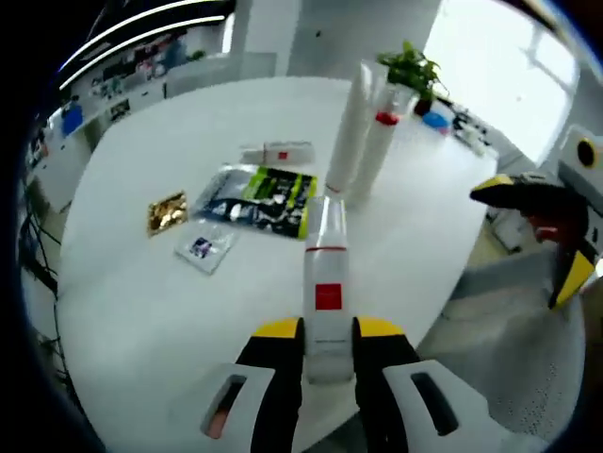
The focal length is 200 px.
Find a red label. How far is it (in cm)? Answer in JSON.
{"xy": [327, 292], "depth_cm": 11.2}
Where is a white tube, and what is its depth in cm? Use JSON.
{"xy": [359, 108], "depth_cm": 15.8}
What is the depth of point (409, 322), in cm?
18.5
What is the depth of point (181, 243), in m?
0.194
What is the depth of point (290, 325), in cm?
9.3
